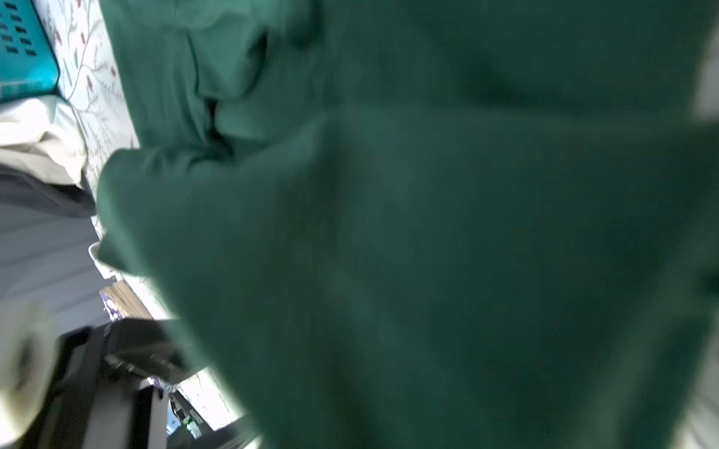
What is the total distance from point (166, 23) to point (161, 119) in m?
0.057

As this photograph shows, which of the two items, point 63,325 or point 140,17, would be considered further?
point 63,325

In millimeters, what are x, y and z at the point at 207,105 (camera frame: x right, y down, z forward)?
(-68, -52, 123)

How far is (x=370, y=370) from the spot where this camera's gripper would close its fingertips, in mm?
24

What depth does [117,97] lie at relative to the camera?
0.220m

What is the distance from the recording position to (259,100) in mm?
108

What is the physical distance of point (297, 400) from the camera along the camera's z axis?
7.1 cm

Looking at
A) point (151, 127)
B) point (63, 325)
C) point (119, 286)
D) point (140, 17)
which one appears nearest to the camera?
point (140, 17)

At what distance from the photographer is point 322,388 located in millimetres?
73

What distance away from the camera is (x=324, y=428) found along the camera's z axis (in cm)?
7.0

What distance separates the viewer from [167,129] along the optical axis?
156 millimetres

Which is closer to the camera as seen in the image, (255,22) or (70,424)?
(255,22)

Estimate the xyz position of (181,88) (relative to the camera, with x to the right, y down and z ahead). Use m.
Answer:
(-0.085, -0.063, 0.129)

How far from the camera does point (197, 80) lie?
11.9 centimetres

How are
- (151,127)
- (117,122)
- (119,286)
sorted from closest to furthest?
(151,127), (117,122), (119,286)

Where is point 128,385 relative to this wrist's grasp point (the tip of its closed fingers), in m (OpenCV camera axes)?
(-0.129, 0.042, 0.056)

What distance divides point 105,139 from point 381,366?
14.58 inches

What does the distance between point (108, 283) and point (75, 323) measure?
8.8 centimetres

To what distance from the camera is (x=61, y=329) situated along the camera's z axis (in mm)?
517

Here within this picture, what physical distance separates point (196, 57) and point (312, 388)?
0.139 m

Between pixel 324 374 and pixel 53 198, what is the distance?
0.534 metres

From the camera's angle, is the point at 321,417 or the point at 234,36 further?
the point at 234,36

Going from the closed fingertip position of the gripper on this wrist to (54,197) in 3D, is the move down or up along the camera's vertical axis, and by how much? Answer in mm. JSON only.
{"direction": "up", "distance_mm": 81}

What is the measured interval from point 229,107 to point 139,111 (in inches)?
4.16

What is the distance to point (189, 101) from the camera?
12.7 cm

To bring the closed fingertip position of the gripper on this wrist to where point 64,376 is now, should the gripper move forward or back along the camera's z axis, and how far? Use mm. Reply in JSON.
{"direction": "forward", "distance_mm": 34}

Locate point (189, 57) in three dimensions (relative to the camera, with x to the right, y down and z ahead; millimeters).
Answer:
(-74, -71, 119)
